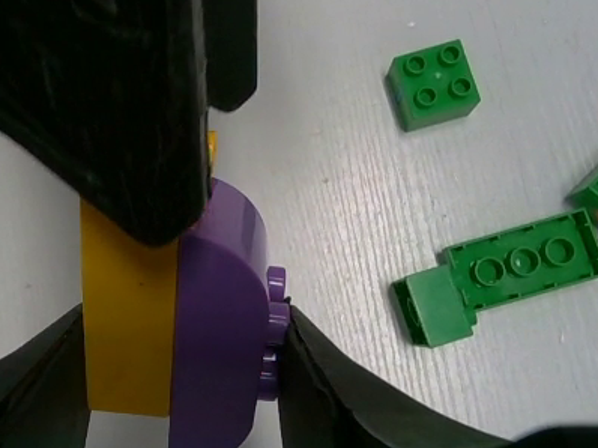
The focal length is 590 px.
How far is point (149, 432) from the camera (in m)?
0.284
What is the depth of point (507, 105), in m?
0.283
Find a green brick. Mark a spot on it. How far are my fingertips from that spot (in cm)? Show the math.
Where the fingertips would meet: pixel (187, 319), depth ≈ 14.9 cm
Green brick: pixel (430, 80), depth ≈ 27.0 cm
Forward = object depth - fingertip depth = 27.0 - 14.9 = 12.1 cm
Right of the fingertips ≈ 10.7 cm
Down from the fingertips ≈ -9.7 cm
Distance = sqrt(forward^2 + right^2 + down^2) = sqrt(12.1^2 + 10.7^2 + (-9.7)^2) = 18.8 cm
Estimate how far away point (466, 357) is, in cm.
27.1
